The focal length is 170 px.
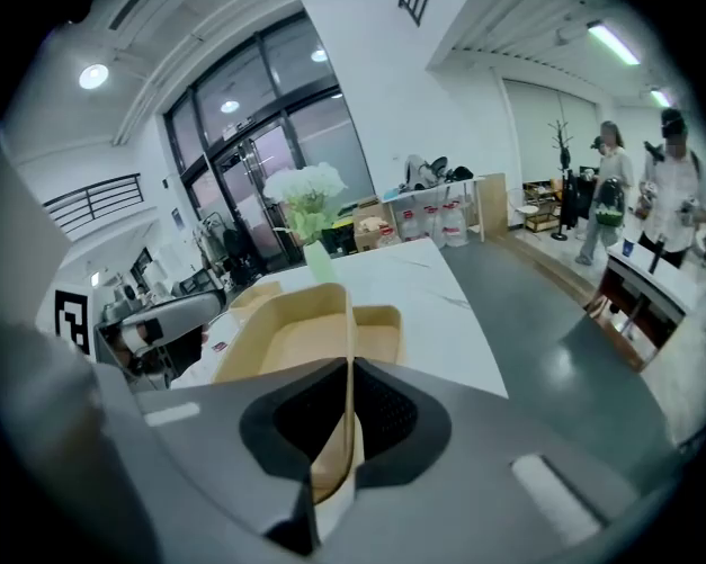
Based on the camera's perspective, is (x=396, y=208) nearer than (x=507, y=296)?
No

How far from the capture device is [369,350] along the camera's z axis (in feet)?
0.726

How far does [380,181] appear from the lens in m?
2.130

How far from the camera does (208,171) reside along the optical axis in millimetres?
2298

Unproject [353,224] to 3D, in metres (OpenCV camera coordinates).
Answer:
(0.000, -0.798, 2.289)

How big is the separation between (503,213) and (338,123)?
9.337ft

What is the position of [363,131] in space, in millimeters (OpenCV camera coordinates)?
(135, -1983, 1788)

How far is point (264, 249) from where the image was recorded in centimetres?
305.9

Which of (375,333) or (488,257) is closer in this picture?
(375,333)

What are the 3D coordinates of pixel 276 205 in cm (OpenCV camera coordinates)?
(-131.2, -130.5, 261.9)

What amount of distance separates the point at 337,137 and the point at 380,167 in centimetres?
84.0

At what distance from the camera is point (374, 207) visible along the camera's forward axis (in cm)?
202.1

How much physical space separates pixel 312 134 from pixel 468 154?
230.1 cm

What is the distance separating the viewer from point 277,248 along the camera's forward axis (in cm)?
302.5

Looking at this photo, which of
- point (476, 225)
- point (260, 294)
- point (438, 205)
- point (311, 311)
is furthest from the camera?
point (476, 225)

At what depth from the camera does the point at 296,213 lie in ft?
0.999

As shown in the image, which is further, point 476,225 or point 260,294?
point 476,225

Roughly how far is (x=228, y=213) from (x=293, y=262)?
1.631m

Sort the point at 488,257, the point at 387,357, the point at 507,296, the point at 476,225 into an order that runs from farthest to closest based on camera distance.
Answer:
the point at 476,225 > the point at 488,257 > the point at 507,296 > the point at 387,357

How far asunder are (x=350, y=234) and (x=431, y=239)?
1071 mm

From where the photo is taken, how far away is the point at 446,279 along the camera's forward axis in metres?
0.311

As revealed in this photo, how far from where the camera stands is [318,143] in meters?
2.120

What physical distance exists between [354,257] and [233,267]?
3378mm
